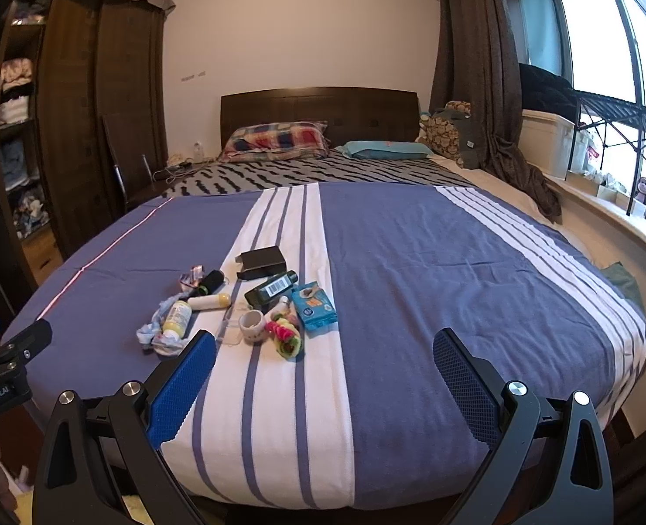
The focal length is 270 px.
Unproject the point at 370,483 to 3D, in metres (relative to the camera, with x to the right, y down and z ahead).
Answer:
(0.046, 0.212, 0.190)

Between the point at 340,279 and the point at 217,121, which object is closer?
the point at 340,279

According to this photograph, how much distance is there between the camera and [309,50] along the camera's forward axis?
1.53 m

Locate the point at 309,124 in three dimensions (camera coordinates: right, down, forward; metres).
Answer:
(-0.086, -0.884, 1.564)

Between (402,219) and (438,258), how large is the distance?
20.3cm

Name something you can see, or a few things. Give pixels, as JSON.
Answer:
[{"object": "window", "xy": [593, 41]}]

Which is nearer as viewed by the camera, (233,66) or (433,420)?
(433,420)

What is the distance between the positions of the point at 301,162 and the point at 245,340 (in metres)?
1.28

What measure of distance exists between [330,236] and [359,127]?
152.7 centimetres

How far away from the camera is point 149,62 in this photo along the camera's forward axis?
1334 mm

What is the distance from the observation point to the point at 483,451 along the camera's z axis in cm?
19.1

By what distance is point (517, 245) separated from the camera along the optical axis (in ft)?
1.74

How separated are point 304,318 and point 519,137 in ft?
5.10

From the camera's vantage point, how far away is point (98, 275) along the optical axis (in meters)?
0.44

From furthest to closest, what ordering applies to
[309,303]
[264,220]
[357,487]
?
[264,220]
[309,303]
[357,487]

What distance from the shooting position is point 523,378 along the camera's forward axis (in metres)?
0.23

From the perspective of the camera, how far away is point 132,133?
1.36 metres

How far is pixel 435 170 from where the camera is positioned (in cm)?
127.5
